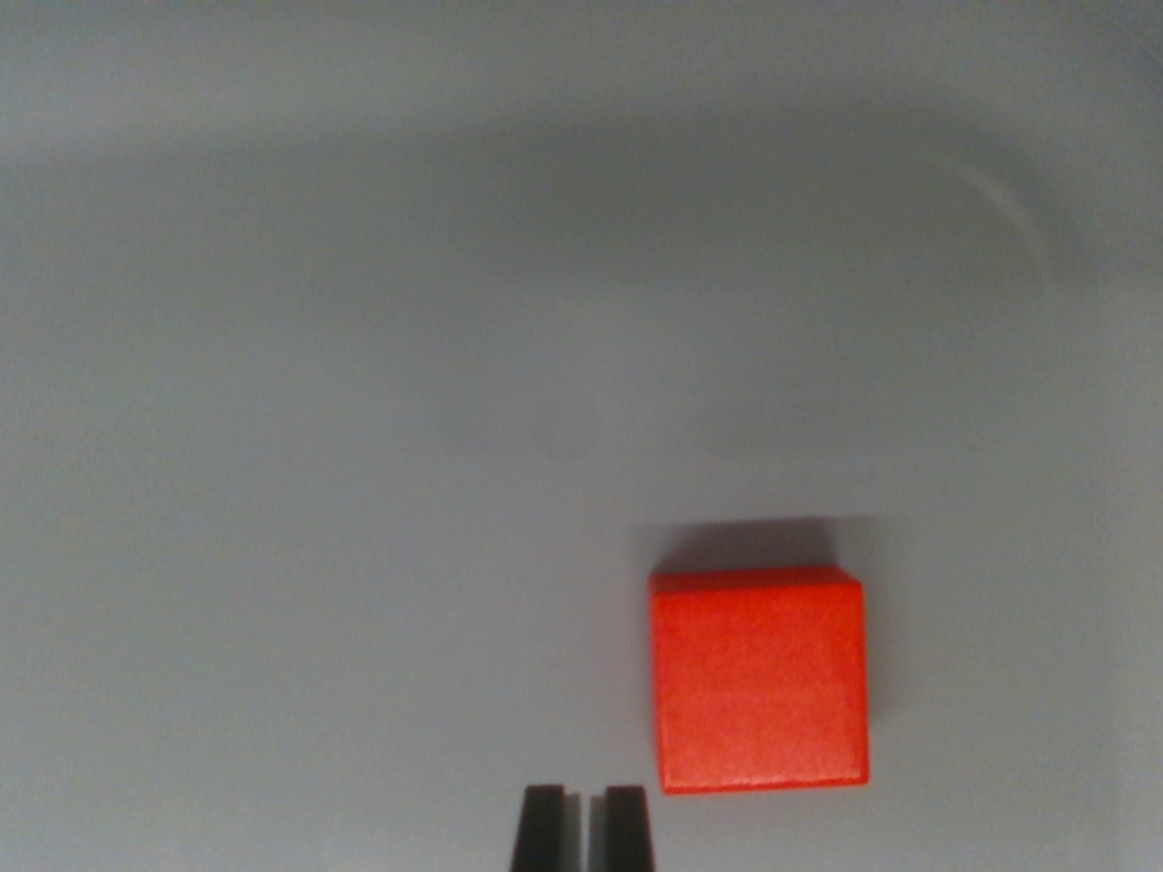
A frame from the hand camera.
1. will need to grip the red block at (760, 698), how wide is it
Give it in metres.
The estimated width of the red block at (760, 698) is 0.045 metres.
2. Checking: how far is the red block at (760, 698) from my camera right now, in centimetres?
The camera sees the red block at (760, 698) at a depth of 23.9 centimetres.
